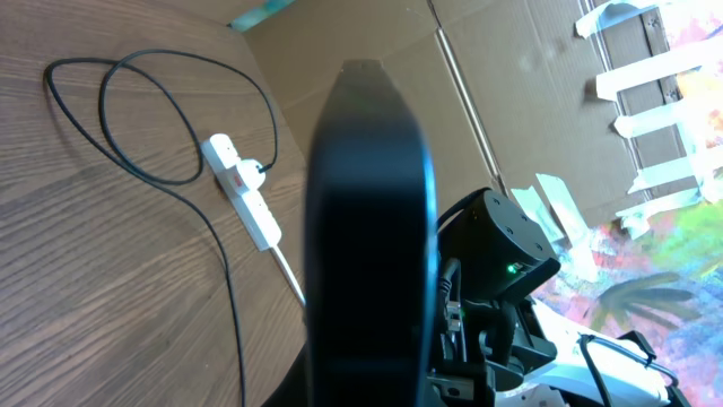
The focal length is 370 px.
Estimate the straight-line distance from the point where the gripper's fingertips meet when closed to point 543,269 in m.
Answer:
0.191

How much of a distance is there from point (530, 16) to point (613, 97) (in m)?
0.269

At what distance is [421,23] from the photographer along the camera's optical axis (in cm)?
85.5

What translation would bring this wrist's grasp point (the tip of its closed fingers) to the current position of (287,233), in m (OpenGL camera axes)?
(-0.149, -0.025, -0.642)

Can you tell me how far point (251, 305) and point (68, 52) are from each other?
1.299 ft

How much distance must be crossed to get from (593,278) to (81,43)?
3.817 feet

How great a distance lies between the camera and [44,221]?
13.05 inches

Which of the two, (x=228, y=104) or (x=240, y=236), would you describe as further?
(x=228, y=104)

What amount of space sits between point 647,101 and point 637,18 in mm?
180

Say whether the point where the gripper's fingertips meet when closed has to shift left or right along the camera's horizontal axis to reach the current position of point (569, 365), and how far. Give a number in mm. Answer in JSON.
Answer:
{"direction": "right", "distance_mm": 179}

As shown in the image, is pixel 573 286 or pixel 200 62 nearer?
pixel 200 62

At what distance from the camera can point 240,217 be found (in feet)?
2.007

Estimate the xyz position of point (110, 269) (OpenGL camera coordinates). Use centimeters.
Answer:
(-25.7, -6.6, -37.0)

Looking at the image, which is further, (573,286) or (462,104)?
(573,286)

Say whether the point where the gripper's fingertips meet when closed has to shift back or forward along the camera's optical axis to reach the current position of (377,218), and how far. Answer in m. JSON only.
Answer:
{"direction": "back", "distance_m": 0.047}

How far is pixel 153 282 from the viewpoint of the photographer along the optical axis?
0.412 m

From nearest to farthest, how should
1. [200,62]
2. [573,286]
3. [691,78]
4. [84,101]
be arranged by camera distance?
1. [84,101]
2. [200,62]
3. [691,78]
4. [573,286]

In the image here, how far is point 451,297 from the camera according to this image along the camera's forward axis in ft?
0.775

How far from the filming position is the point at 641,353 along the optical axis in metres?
0.371

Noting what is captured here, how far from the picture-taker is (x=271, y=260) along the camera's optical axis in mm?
649

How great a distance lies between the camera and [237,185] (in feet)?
1.900

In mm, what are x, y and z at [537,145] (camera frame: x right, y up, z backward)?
(426, 144, -893)

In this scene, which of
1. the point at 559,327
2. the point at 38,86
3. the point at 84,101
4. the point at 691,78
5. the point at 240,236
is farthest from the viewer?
the point at 691,78

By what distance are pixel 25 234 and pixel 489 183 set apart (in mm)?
880

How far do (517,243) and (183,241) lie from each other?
1.365 ft

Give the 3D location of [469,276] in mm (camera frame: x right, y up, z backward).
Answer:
(69, -46, -235)

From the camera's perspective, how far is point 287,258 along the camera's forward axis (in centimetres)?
69.9
